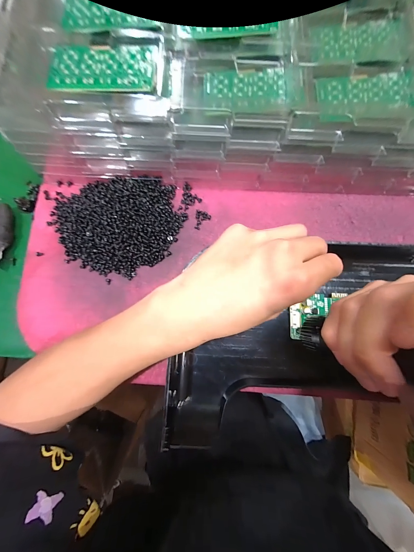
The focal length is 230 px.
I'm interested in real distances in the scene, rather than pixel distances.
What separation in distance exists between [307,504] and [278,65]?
45.4 cm

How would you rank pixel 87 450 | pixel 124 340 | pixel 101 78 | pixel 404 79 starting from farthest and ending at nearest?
1. pixel 87 450
2. pixel 404 79
3. pixel 101 78
4. pixel 124 340

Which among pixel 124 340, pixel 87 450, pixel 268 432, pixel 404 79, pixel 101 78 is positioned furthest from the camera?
pixel 87 450

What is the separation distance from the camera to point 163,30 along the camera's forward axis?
0.703 feet

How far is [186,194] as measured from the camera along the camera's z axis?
0.895 feet

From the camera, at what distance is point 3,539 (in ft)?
0.510

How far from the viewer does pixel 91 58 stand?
8.18 inches

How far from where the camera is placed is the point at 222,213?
27.2cm

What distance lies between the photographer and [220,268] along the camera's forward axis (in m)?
0.163

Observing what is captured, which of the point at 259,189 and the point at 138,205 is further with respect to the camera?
the point at 259,189

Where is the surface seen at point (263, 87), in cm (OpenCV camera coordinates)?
(5.4, -18.2, 22.5)

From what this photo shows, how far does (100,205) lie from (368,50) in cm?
31.8

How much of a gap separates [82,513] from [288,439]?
28.5cm

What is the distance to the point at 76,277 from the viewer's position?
25.3 centimetres

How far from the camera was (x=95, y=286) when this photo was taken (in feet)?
0.834

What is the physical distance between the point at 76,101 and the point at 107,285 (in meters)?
0.168

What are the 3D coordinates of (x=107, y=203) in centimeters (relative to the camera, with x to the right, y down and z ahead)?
(-10.3, -7.6, 24.4)

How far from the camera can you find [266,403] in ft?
1.296

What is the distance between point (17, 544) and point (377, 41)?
0.529 meters

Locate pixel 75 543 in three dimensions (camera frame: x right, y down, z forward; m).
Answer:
(-0.114, 0.231, 0.202)

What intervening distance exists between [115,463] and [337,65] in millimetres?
1042

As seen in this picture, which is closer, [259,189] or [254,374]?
[254,374]
